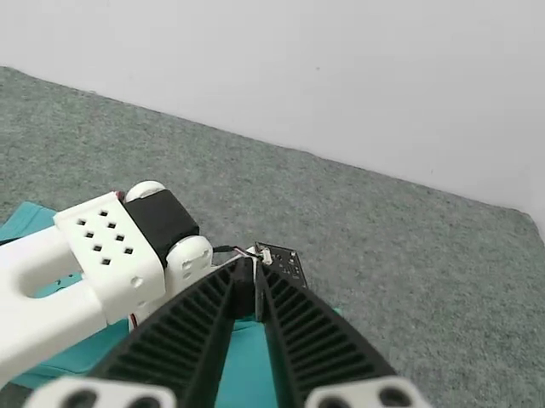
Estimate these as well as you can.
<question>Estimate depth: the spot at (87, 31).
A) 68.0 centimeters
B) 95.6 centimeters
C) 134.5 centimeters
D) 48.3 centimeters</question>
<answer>D) 48.3 centimeters</answer>
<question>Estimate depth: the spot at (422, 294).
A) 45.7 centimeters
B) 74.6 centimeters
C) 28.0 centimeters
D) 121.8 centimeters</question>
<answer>A) 45.7 centimeters</answer>
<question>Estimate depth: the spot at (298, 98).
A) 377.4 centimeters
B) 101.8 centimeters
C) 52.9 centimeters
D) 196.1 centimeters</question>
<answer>C) 52.9 centimeters</answer>
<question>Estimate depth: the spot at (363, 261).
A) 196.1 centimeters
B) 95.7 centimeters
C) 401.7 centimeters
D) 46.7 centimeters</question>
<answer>D) 46.7 centimeters</answer>
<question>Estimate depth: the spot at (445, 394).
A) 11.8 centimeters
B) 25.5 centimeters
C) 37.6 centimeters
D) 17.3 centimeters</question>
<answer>C) 37.6 centimeters</answer>
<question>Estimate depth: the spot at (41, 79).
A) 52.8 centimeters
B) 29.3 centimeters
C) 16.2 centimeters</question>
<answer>A) 52.8 centimeters</answer>
